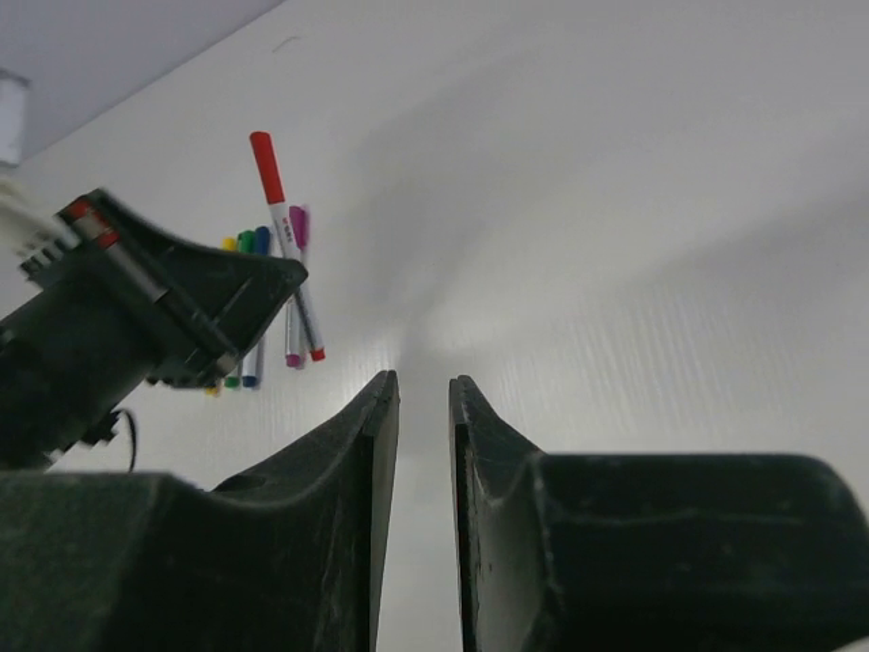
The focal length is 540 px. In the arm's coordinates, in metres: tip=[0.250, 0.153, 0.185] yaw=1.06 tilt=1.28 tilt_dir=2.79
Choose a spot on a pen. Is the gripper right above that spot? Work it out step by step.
Pen: pixel (261, 141)
Going straight down, the gripper lands at: (585, 454)
Gap right in the picture ~ -0.146 m
Gap up in the picture ~ 0.174 m
Picture right, in the arm's axes = (cos(yaw), sin(yaw)) = (cos(1.06), sin(1.06)) = (0.489, 0.872)
Picture up, in the arm's axes = (-sin(yaw), cos(yaw)) = (-0.872, 0.489)
Move = gap right * picture right + gap up * picture up = -0.146 * (0.489, 0.872) + 0.174 * (-0.872, 0.489) = (-0.223, -0.042) m
Goal = tip + move = (0.250, 0.153) + (-0.223, -0.042) = (0.027, 0.111) m
Distance to move = sqrt((-0.223)**2 + (-0.042)**2) = 0.227 m
Lined up (within 0.02 m)? 0.227 >= 0.02, so no
